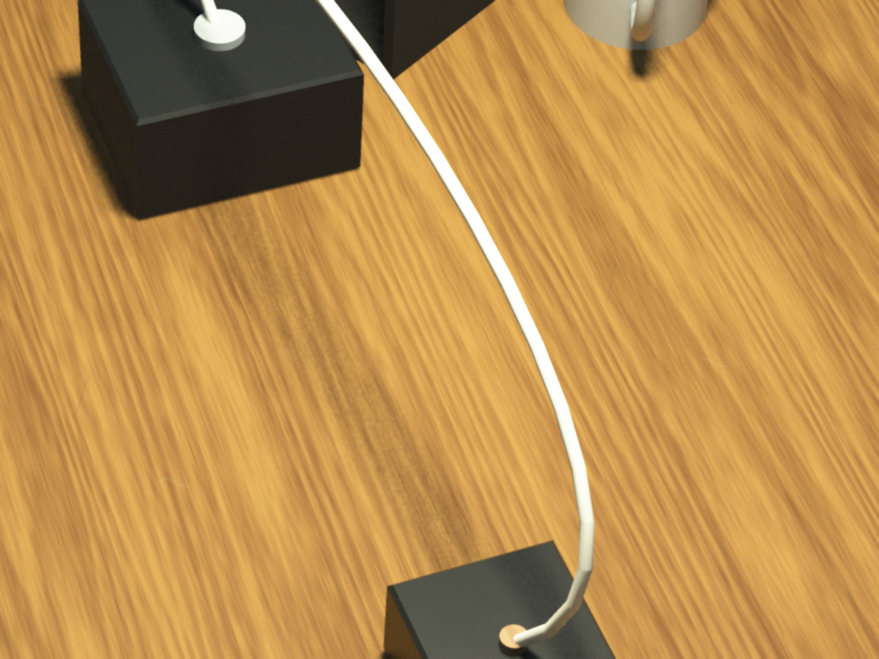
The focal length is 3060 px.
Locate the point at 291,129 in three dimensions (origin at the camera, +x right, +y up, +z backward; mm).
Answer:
(-71, 96, -1479)

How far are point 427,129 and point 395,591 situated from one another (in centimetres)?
33.6

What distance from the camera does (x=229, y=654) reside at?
4.292 feet

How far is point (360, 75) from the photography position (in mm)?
1471

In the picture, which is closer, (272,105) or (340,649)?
(340,649)

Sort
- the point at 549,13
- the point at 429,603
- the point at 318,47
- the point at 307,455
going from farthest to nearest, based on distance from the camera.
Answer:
the point at 549,13 → the point at 318,47 → the point at 307,455 → the point at 429,603

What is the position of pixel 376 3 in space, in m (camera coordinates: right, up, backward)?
(-0.033, 0.170, -1.594)

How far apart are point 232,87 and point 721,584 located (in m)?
0.337

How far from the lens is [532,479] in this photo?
138.4 cm

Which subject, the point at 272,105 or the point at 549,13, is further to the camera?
the point at 549,13

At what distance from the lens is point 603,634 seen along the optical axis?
1269 mm

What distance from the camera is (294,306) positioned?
145.1cm

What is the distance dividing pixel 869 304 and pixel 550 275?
15.4 cm

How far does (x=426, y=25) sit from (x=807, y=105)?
0.199 meters

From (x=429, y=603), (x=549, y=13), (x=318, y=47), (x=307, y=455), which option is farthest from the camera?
(x=549, y=13)

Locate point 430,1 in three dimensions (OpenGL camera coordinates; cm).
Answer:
(-0.5, 16.6, -155.3)

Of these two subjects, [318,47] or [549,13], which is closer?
[318,47]

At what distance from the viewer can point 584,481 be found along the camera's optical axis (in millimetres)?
1209

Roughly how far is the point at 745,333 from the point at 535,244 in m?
0.113

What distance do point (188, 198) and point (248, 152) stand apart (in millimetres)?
38

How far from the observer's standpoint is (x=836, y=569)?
1.356 metres

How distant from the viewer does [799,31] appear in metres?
1.605

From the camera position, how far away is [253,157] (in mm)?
1483
